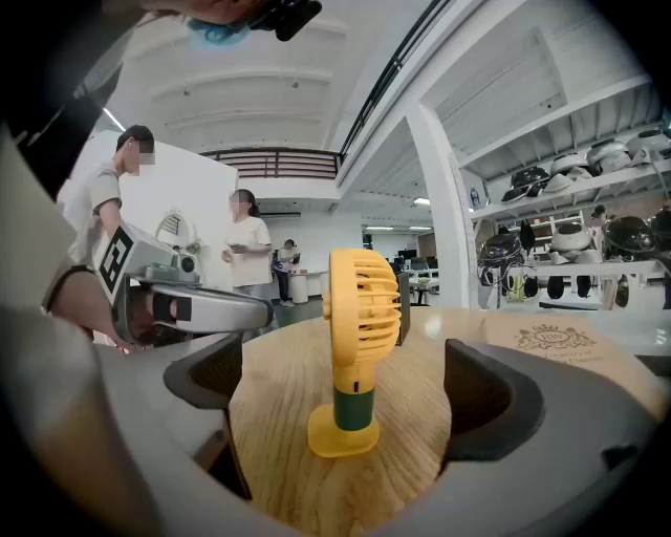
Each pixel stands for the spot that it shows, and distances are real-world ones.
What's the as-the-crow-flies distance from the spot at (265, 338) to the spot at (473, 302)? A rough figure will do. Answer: 141 cm.
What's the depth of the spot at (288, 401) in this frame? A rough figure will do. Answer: 14 cm.
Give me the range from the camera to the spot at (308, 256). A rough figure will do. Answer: 437 cm.
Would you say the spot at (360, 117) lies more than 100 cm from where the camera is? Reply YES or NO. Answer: YES.
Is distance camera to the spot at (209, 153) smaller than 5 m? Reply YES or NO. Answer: YES.
